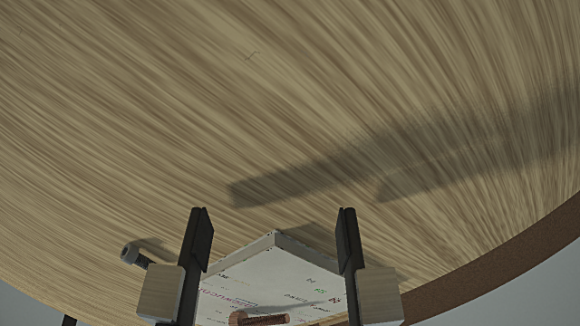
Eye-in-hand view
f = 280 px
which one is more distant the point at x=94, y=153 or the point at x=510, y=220 The point at x=510, y=220
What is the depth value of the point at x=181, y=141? Roughly 12.1 cm
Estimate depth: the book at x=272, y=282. Roughly 19.6 cm
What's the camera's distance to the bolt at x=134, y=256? Roughly 17.5 cm
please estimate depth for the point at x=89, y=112 Roughly 10.7 cm
